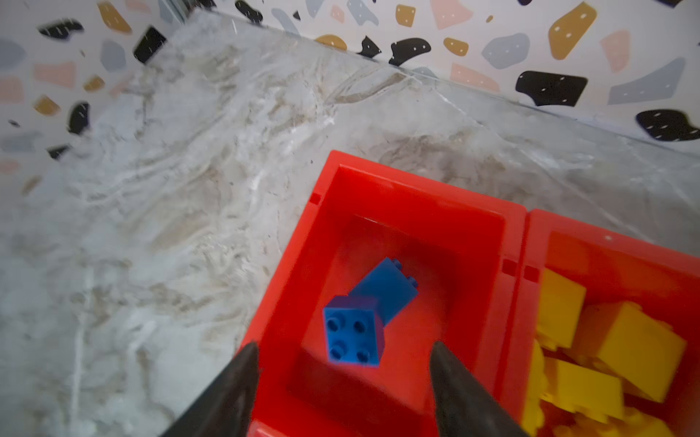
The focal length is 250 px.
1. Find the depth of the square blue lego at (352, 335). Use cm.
13.6
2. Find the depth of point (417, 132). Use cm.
25.0
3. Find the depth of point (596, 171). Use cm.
21.3
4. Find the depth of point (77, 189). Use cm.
28.6
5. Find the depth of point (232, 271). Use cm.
22.7
